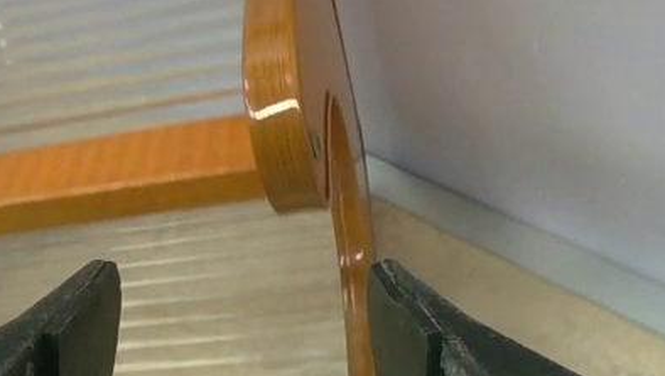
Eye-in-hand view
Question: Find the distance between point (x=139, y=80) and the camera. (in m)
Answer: 0.186 meters

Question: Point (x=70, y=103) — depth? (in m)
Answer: 0.184 meters

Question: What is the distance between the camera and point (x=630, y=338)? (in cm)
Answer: 27.2 centimeters

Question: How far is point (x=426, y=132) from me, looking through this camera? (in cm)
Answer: 32.3 centimeters

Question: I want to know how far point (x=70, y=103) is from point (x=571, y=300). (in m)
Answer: 0.196 meters

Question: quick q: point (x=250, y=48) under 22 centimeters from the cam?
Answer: Yes

